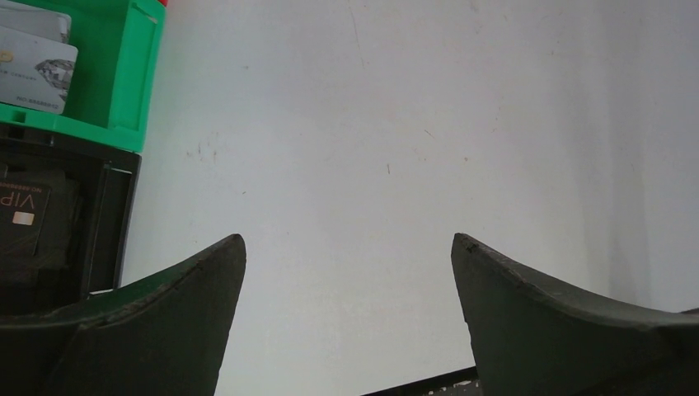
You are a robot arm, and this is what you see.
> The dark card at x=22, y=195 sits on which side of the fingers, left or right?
left
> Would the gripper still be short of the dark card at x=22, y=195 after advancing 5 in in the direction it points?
Nope
